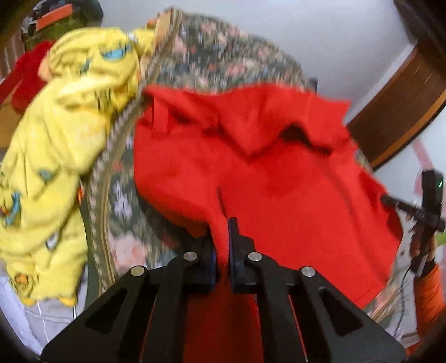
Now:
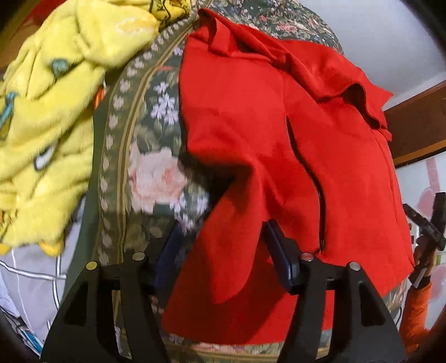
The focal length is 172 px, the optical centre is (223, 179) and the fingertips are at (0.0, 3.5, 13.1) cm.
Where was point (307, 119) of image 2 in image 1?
[238, 184]
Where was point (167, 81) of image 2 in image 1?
[121, 181]
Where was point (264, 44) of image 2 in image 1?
[199, 111]
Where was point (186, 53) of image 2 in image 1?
[135, 143]
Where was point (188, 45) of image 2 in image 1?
[136, 134]
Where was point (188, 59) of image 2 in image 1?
[137, 150]
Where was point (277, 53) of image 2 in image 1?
[210, 118]
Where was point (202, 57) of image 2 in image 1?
[147, 145]
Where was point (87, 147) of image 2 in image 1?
[81, 231]
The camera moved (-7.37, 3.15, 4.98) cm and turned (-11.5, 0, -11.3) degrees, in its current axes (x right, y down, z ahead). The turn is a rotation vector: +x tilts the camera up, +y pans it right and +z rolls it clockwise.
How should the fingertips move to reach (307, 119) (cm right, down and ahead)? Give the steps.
In image 1: (238, 184)
Lens distortion: too large to triangulate
Depth ≈ 15.9 cm
Right of the camera ≈ 8.9 cm
Down from the camera ≈ -6.3 cm
From the fingertips = (right, down, depth) - fingertips = (8.9, -6.3, 15.9) - (0.0, 3.5, 13.1) = (8.9, -9.8, 2.8) cm
Would closing now pinch that exact spot? no
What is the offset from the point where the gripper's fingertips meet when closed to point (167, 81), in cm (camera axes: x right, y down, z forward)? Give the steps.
In image 1: (121, 181)
Lens distortion: too large to triangulate
Depth ≈ 14.0 cm
Right of the camera ≈ -5.4 cm
Down from the camera ≈ -9.4 cm
From the fingertips = (right, down, depth) - fingertips = (-5.4, -9.4, 14.0) - (0.0, 3.5, 13.1) = (-5.4, -12.9, 0.9) cm
Would closing now pinch that exact spot? no
